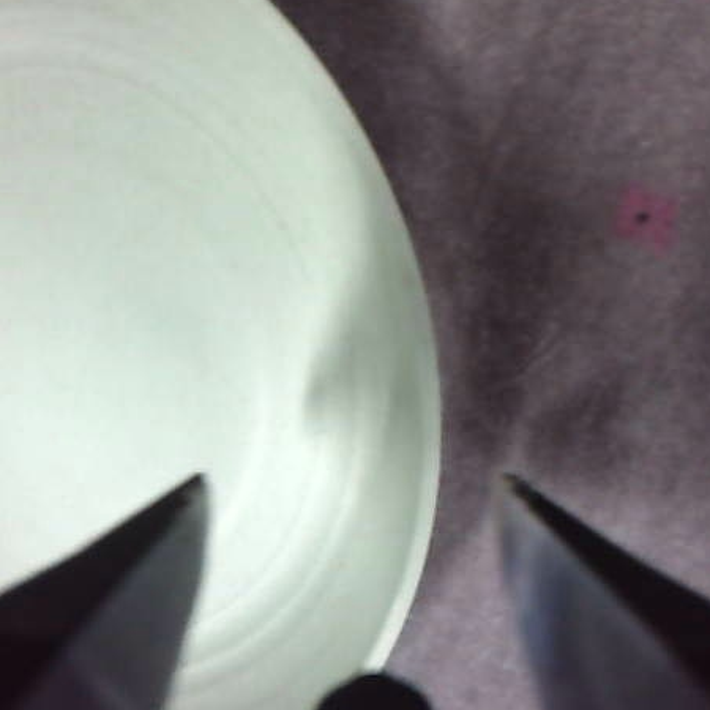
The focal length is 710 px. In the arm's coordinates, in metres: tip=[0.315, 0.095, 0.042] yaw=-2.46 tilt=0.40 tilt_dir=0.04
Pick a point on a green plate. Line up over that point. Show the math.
Green plate: at (84, 294)
Where the gripper would land: (415, 474)
Error right in the image ≈ -0.082 m
Error up in the image ≈ 0.036 m
Image right, in the arm's axes = (cos(yaw), sin(yaw)) = (cos(-2.46), sin(-2.46)) = (-0.777, -0.630)
Image up, in the arm's axes = (-sin(yaw), cos(yaw)) = (0.630, -0.777)
Move = error right * image right + error up * image up = -0.082 * (-0.777, -0.630) + 0.036 * (0.630, -0.777) = (0.086, 0.024) m
New position = tip + move = (0.315, 0.095) + (0.086, 0.024) = (0.401, 0.119) m
Length of the move = sqrt(0.086^2 + 0.024^2) = 0.089 m
Lined up to begin with (within 0.02 m)? 0.089 >= 0.02, so no
